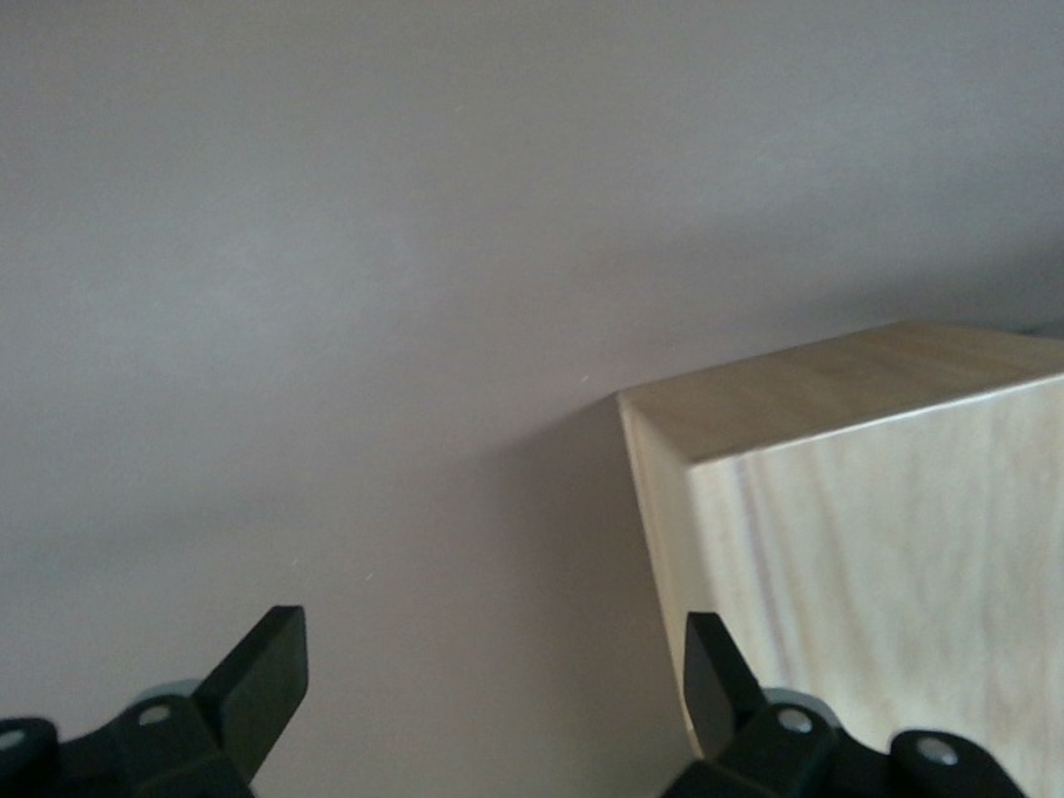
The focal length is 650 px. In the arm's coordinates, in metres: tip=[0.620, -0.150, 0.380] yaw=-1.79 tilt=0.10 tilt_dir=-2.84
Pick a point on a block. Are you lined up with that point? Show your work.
Block: at (852, 494)
Spot straight below the gripper: (503, 401)
Gap right in the picture ≈ 0.191 m
Gap up in the picture ≈ -0.022 m
Picture right, in the arm's axes = (cos(yaw), sin(yaw)) = (cos(-1.79), sin(-1.79)) = (-0.217, -0.976)
Picture up, in the arm's axes = (-sin(yaw), cos(yaw)) = (0.976, -0.217)
Move = gap right × picture right + gap up × picture up = 0.191 × (-0.217, -0.976) + (-0.022) × (0.976, -0.217) = (-0.063, -0.182) m
Goal = tip + move = (0.620, -0.150) + (-0.063, -0.182) = (0.557, -0.332) m
Distance to move = √((-0.063)² + (-0.182)²) = 0.193 m
Lined up (within 0.02 m)? 0.193 ≥ 0.02, so no
